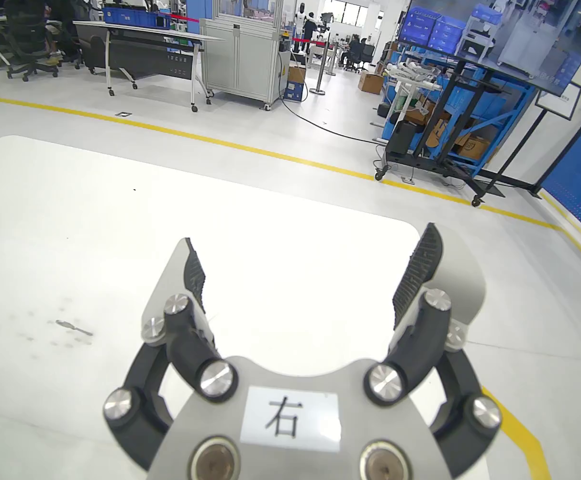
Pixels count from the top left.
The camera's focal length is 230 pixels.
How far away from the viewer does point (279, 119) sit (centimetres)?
287
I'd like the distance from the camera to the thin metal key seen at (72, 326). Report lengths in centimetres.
26
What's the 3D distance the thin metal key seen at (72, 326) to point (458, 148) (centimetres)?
324
